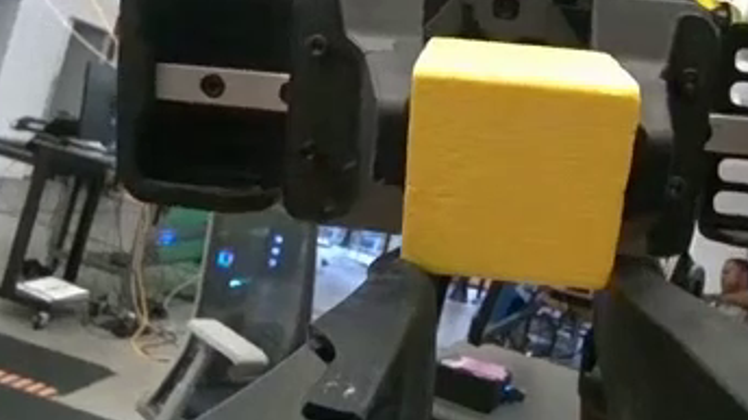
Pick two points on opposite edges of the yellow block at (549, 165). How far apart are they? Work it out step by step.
Actual size ≈ 3.1 cm
Edges: (407, 150), (627, 174)
Size in pixels = sqrt((627 - 407)^2 + (174 - 150)^2) = 221 px
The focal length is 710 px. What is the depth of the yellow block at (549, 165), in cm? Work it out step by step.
Distance from the camera = focal length * actual size / size in pixels = 710 * 3.1 / 221 = 10.0 cm
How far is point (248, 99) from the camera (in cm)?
17.7
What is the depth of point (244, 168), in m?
0.186
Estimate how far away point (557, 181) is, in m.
0.098
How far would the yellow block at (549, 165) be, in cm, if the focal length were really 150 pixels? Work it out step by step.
Distance from the camera = focal length * actual size / size in pixels = 150 * 3.1 / 221 = 2.1 cm
